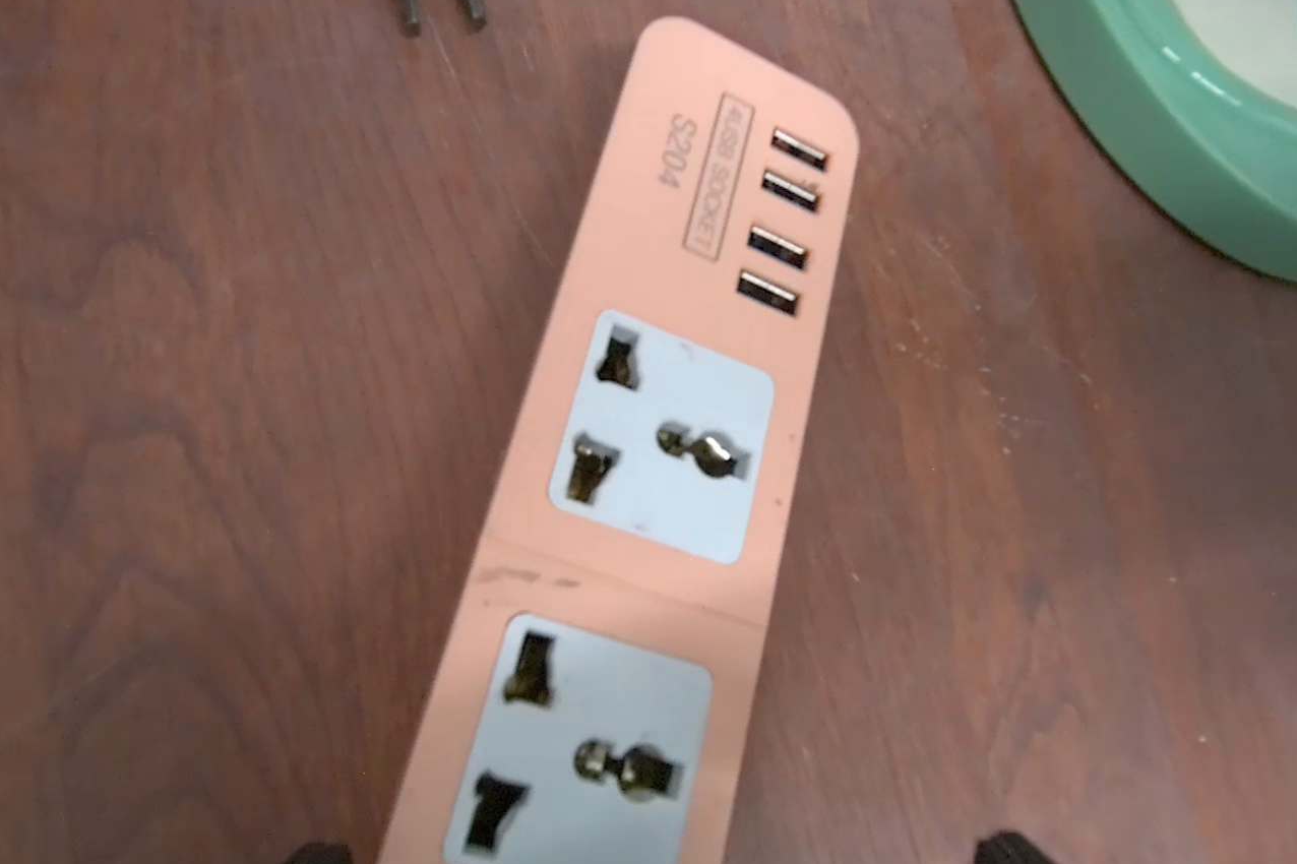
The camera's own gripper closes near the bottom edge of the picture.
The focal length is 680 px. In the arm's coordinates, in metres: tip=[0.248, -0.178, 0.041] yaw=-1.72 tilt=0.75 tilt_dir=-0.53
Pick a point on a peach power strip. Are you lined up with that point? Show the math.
Peach power strip: at (550, 863)
Where the gripper would land if lowered vertically: (665, 843)
Error right in the image ≈ -0.017 m
Error up in the image ≈ -0.002 m
Image right, in the arm's axes = (cos(yaw), sin(yaw)) = (cos(-1.72), sin(-1.72)) = (-0.149, -0.989)
Image up, in the arm's axes = (-sin(yaw), cos(yaw)) = (0.989, -0.149)
Move = error right × image right + error up × image up = -0.017 × (-0.149, -0.989) + (-0.002) × (0.989, -0.149) = (0.001, 0.017) m
New position = tip + move = (0.248, -0.178) + (0.001, 0.017) = (0.249, -0.161) m
Distance to move = √(0.001² + 0.017²) = 0.017 m
Lined up (within 0.02 m)? 0.017 < 0.02, so yes
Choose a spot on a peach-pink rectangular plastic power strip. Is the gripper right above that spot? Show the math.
Peach-pink rectangular plastic power strip: at (713, 223)
Where the gripper would land if lowered vertically: (665, 843)
Error right in the image ≈ 0.009 m
Error up in the image ≈ 0.094 m
Image right, in the arm's axes = (cos(yaw), sin(yaw)) = (cos(-1.72), sin(-1.72)) = (-0.149, -0.989)
Image up, in the arm's axes = (-sin(yaw), cos(yaw)) = (0.989, -0.149)
Move = error right × image right + error up × image up = 0.009 × (-0.149, -0.989) + 0.094 × (0.989, -0.149) = (0.092, -0.023) m
New position = tip + move = (0.248, -0.178) + (0.092, -0.023) = (0.340, -0.201) m
Distance to move = √(0.092² + (-0.023)²) = 0.095 m
Lined up (within 0.02 m)? 0.095 ≥ 0.02, so no
